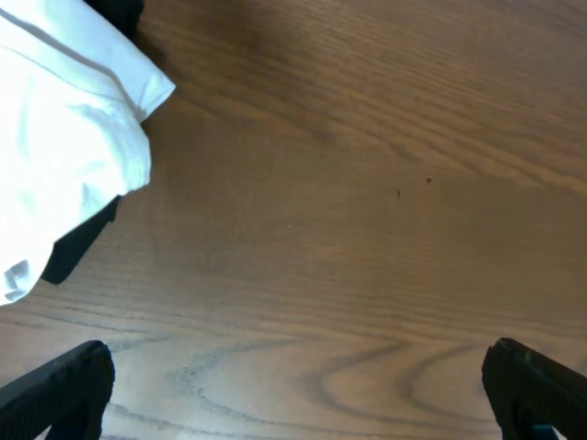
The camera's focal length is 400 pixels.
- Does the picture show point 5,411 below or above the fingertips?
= below
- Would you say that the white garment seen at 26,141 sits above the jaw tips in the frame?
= yes
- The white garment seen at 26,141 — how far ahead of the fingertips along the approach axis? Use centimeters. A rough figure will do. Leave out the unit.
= 14
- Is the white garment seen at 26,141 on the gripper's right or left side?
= left
